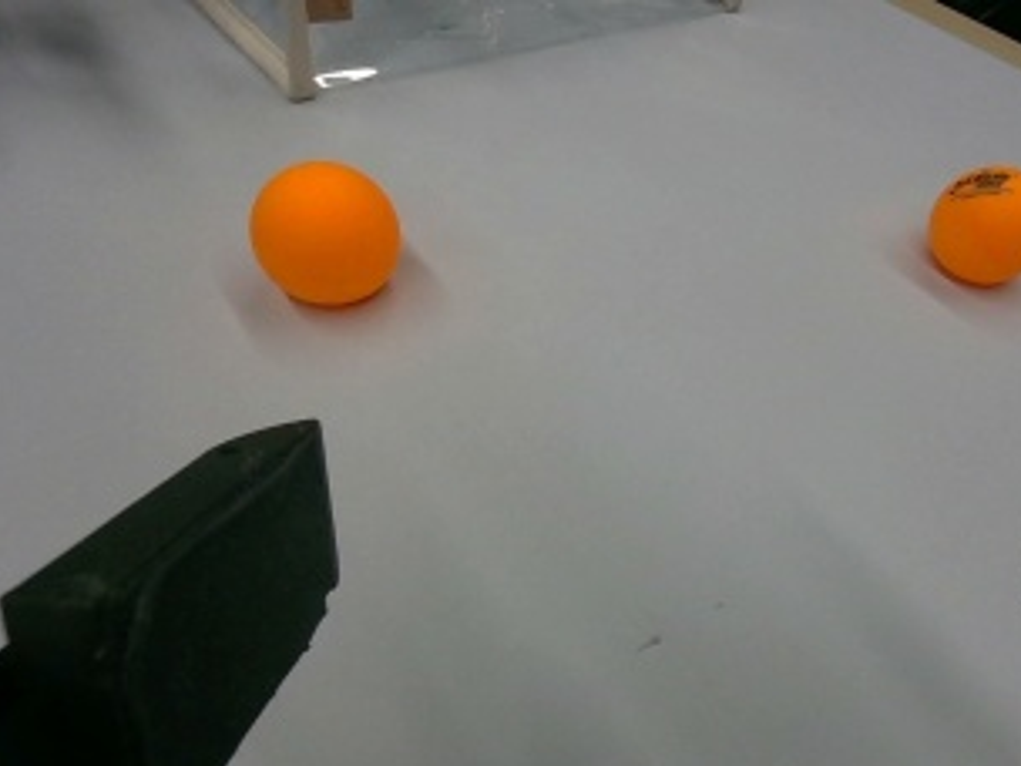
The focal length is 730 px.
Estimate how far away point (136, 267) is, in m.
0.215
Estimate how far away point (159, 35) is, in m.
0.304
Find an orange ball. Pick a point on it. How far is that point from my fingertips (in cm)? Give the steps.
Where the fingertips would meet: at (681, 444), depth ≈ 11.2 cm
Orange ball: at (324, 230), depth ≈ 19.4 cm
Forward = object depth - fingertip depth = 19.4 - 11.2 = 8.2 cm
Right of the fingertips ≈ -8.8 cm
Down from the fingertips ≈ -5.2 cm
Distance = √(forward² + right² + down²) = √(8.2² + (-8.8)² + (-5.2)²) = 13.1 cm
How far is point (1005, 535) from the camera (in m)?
0.191
